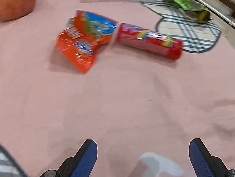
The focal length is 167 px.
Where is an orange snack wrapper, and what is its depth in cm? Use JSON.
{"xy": [82, 42], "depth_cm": 18.2}
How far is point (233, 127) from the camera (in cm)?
17.8
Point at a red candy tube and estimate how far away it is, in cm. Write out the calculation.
Location: (150, 41)
Edge pixels: (146, 51), (153, 31)
Span in pixels = √((153 − 146)² + (51 − 31)²) = 21 px
True span ≈ 2.8 cm
Depth = focal length × true span ÷ span in pixels = 167 × 2.8 ÷ 21 = 22.3 cm
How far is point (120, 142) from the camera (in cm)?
14.1
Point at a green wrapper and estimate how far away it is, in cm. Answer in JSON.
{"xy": [184, 5], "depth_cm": 32.2}
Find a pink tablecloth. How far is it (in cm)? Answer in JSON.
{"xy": [123, 104], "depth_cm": 16.5}
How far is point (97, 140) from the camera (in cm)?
13.8
